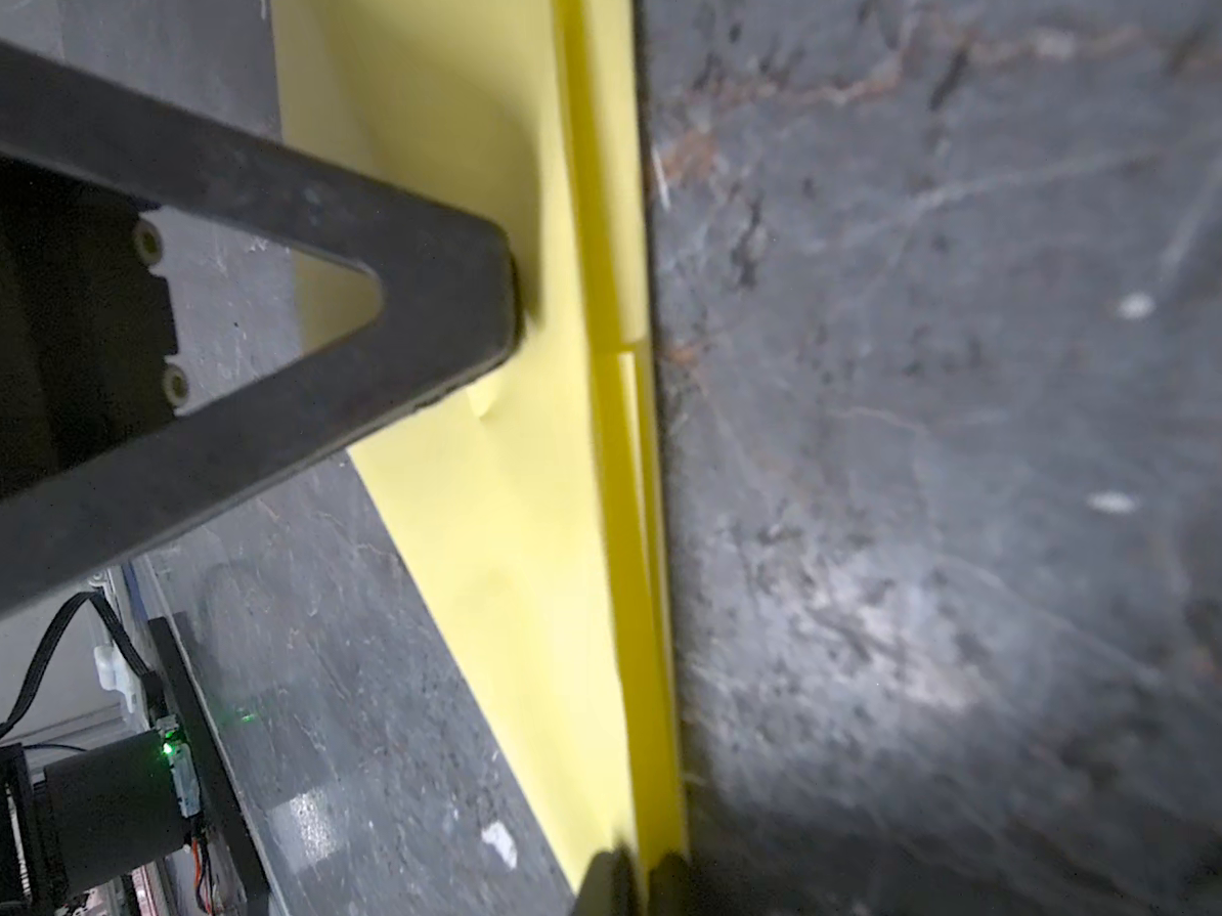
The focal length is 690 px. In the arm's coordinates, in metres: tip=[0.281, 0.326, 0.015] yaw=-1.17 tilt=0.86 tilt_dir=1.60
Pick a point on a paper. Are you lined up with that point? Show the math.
Paper: at (512, 194)
Spot straight below the gripper: (663, 867)
Gap right in the image ≈ -0.020 m
Gap up in the image ≈ 0.087 m
Image right, in the arm's axes = (cos(yaw), sin(yaw)) = (cos(-1.17), sin(-1.17)) = (0.390, -0.921)
Image up, in the arm's axes = (-sin(yaw), cos(yaw)) = (0.921, 0.390)
Move = gap right · image right + gap up · image up = -0.020 · (0.390, -0.921) + 0.087 · (0.921, 0.390) = (0.072, 0.052) m
Target = tip + move = (0.281, 0.326) + (0.072, 0.052) = (0.353, 0.378) m
Distance to move = √(0.072² + 0.052²) = 0.089 m
Lined up (within 0.02 m)? 0.089 ≥ 0.02, so no
